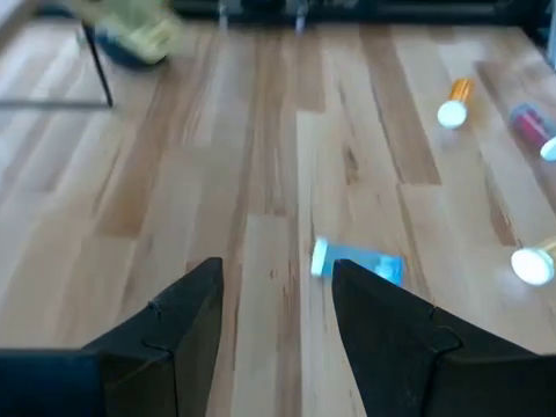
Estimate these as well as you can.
If the items were listed from top to bottom as they appear in the image, would the orange white-capped bottle at pixel (x=452, y=111) come after the yellow bottle at pixel (x=540, y=261)?
Answer:
no
In a y-up frame laid over the photo, is the y component of the offset vector from the orange white-capped bottle at pixel (x=452, y=111) toward the yellow bottle at pixel (x=540, y=261) positive or negative?
Answer:
negative
